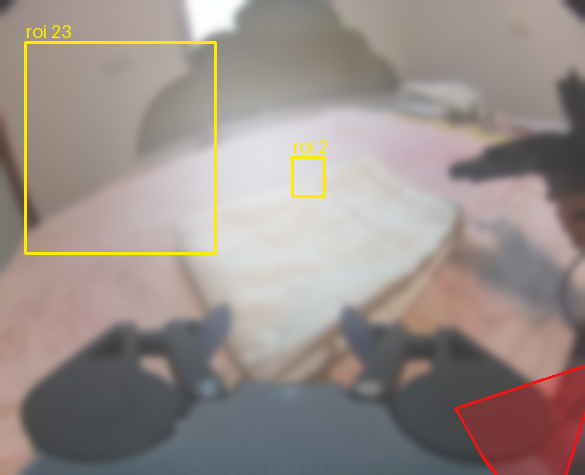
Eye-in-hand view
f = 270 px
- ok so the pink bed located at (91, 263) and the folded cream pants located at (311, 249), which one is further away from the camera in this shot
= pink bed
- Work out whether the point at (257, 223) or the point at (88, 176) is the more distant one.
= point at (88, 176)
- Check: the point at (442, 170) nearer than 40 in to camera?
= Yes.
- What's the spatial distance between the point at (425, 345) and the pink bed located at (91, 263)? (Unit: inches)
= 16.7
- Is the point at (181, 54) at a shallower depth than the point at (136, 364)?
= No.
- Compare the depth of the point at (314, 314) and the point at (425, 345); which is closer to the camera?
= point at (425, 345)
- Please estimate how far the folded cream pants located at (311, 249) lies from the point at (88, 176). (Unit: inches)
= 57.9
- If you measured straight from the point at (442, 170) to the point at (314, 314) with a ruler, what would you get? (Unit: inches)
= 16.2
